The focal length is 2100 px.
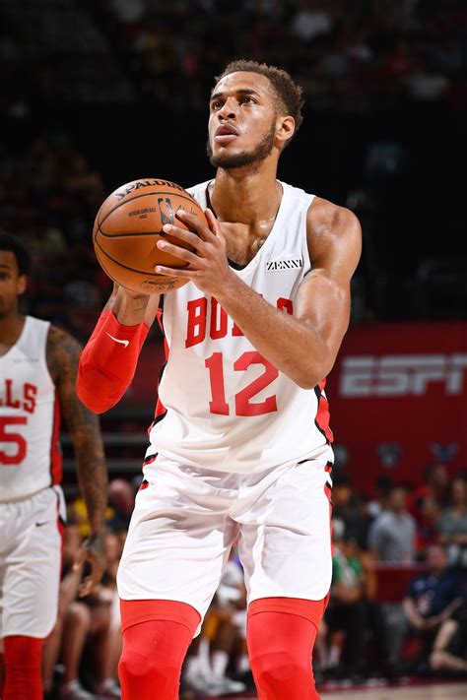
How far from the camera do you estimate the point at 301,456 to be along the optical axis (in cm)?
694

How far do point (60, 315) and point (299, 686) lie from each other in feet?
48.9

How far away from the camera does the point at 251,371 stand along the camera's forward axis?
22.9 ft

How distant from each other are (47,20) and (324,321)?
23.4 m

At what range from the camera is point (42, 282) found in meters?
23.1

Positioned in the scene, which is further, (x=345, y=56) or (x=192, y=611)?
(x=345, y=56)

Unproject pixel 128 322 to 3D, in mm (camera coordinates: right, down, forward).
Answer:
(-342, -90, 6848)

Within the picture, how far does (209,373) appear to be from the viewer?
23.0ft

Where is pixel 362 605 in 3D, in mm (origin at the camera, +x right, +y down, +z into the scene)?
(1110, 2211, 18141)

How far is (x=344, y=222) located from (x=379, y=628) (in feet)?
38.4

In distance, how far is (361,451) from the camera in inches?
869

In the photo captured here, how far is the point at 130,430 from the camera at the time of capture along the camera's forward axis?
884 inches

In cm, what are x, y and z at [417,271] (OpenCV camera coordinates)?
(241, -104, 2761)

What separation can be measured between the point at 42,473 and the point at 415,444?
42.9 feet

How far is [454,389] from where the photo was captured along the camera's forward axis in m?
22.0

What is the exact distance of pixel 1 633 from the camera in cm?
866

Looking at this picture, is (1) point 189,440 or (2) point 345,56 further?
(2) point 345,56

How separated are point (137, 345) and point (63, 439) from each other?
15666 mm

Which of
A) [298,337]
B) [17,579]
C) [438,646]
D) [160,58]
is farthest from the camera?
[160,58]

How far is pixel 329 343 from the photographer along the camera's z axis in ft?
20.9

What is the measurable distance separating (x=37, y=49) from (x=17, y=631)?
21.1 meters

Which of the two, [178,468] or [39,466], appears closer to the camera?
[178,468]

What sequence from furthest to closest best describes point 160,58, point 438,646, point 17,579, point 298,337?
point 160,58
point 438,646
point 17,579
point 298,337
